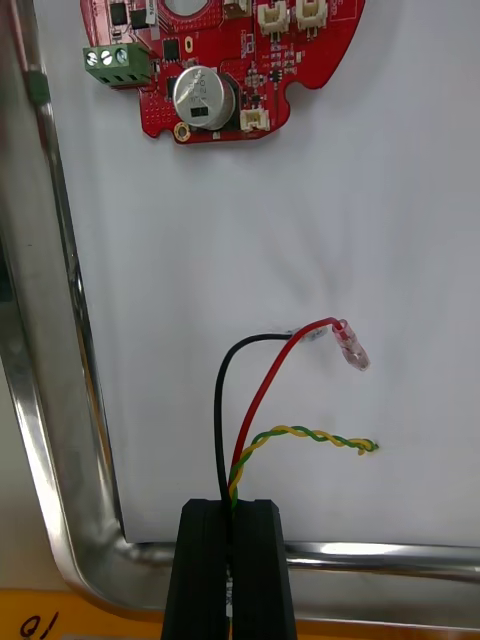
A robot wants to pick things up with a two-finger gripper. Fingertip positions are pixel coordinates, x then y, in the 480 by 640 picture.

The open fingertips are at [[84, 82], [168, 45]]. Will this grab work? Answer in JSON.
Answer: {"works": true}

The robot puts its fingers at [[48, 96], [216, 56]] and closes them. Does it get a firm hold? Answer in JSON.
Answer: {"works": false, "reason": "blocked"}

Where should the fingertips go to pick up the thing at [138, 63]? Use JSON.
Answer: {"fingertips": [[119, 3], [128, 121]]}

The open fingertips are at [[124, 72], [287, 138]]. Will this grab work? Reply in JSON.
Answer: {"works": false, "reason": "blocked"}

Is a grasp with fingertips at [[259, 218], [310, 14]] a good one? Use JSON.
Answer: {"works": false, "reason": "slips"}

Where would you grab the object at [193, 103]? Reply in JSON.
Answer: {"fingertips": [[226, 168], [227, 35]]}

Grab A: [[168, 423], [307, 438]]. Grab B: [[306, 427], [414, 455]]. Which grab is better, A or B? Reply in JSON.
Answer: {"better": "A", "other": "misses"}

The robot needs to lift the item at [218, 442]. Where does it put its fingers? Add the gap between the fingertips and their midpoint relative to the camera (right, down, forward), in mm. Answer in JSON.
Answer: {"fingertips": [[193, 427], [282, 454]], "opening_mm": 37, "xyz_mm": [3, 48, 156]}

